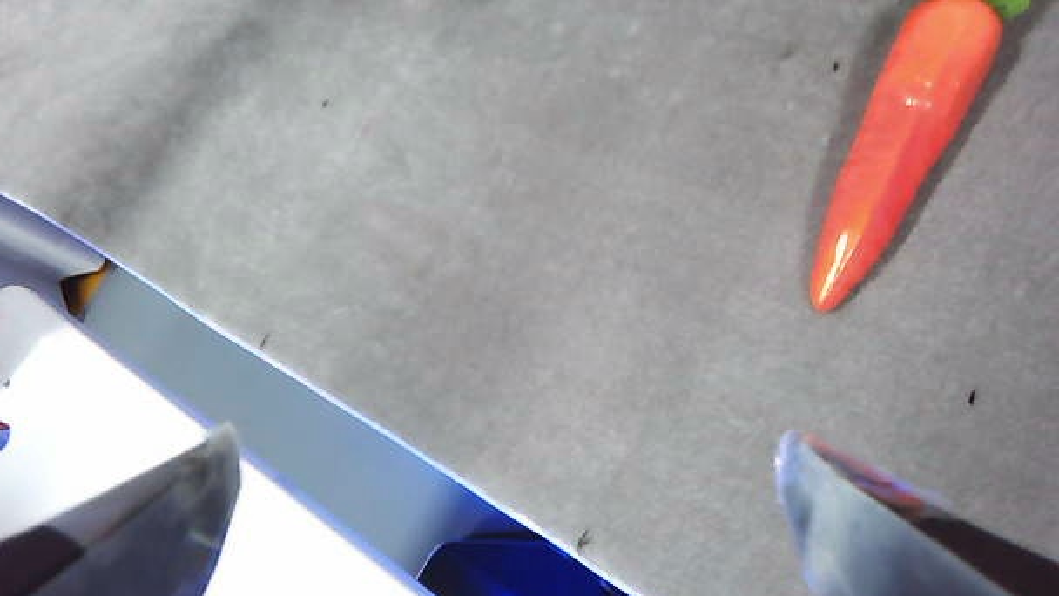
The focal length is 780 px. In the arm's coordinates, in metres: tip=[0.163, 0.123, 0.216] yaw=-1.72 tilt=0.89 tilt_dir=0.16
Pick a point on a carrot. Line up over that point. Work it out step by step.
Carrot: pixel (911, 122)
Where the gripper would land: (696, 592)
Gap right in the picture ≈ 0.106 m
Gap up in the picture ≈ 0.169 m
Picture right, in the arm's axes = (cos(yaw), sin(yaw)) = (cos(-1.72), sin(-1.72)) = (-0.149, -0.989)
Picture up, in the arm's axes = (-sin(yaw), cos(yaw)) = (0.989, -0.149)
Move = gap right × picture right + gap up × picture up = 0.106 × (-0.149, -0.989) + 0.169 × (0.989, -0.149) = (0.151, -0.130) m
Goal = tip + move = (0.163, 0.123) + (0.151, -0.130) = (0.314, -0.007) m
Length of the move = √(0.151² + (-0.130)²) = 0.199 m
Already lined up (within 0.02 m)? 0.199 ≥ 0.02, so no
